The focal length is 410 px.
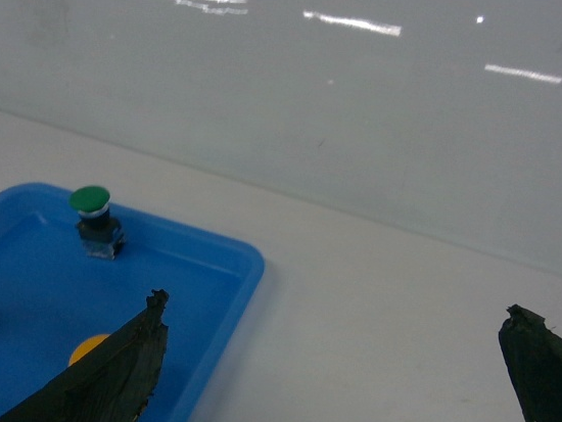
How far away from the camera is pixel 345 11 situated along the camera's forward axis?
0.461 metres

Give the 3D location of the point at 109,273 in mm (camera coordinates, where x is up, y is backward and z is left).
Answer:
(-65, -425, 177)

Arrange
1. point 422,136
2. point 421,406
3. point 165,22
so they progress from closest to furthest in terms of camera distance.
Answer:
point 421,406 < point 422,136 < point 165,22

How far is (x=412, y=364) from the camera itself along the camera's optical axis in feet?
1.201

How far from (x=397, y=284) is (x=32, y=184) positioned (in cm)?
43.5

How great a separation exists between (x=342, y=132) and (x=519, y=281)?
0.889 feet

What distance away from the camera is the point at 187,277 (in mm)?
427

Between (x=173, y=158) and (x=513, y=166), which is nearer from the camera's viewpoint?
(x=513, y=166)

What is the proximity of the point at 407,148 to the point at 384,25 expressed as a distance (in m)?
0.140

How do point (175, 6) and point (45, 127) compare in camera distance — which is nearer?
point (175, 6)

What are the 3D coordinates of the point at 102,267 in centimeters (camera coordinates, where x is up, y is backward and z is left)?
(-5.9, -43.1, 18.6)

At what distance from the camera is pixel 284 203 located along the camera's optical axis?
1.759 feet

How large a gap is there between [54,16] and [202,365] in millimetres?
560

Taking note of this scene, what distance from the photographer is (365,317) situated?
1.321 feet

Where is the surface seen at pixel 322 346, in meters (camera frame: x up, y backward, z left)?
(-0.127, -0.375, -0.038)

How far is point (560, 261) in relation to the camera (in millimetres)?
473

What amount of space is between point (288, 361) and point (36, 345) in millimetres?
221

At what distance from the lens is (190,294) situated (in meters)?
0.410

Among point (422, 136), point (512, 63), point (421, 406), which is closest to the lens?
point (421, 406)

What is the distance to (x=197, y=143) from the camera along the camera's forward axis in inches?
23.48

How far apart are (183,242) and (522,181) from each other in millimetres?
386

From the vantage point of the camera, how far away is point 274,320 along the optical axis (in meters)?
0.393

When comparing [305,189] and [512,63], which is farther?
[305,189]
